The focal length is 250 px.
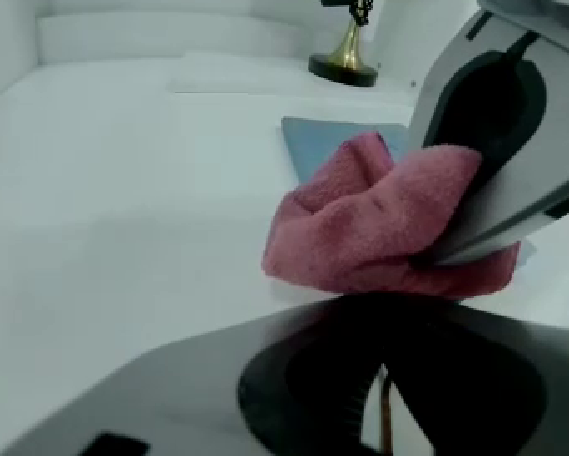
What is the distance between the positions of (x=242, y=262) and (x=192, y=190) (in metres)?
0.061

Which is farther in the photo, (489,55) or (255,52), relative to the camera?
(255,52)

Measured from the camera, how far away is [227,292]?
0.372ft

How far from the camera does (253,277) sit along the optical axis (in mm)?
119

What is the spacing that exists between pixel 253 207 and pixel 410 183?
0.093m

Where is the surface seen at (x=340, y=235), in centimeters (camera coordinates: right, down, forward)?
(2.1, 0.3, 9.8)

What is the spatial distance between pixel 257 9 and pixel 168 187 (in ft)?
1.412

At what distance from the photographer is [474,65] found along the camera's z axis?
2.96 inches

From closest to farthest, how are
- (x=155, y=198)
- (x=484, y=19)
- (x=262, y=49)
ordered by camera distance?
(x=484, y=19) < (x=155, y=198) < (x=262, y=49)

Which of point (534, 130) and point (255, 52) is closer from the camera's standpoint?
point (534, 130)

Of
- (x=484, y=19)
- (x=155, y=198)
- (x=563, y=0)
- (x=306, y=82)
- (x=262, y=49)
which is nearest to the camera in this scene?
(x=563, y=0)

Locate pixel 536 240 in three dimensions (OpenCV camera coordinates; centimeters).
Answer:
(19.4, 2.3, 13.5)

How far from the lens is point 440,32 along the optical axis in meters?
0.277

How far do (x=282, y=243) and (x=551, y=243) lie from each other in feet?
0.719

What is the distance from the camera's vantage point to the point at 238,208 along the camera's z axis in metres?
0.151

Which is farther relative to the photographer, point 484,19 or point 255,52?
point 255,52

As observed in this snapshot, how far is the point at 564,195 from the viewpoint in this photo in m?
0.050

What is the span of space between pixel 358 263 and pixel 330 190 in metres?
0.032

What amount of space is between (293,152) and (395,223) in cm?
12.6

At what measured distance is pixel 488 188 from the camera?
7.7 centimetres

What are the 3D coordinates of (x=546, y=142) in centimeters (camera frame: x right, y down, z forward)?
(8.9, -2.6, 5.1)

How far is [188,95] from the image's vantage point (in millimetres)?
261

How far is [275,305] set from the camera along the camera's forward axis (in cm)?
11.0
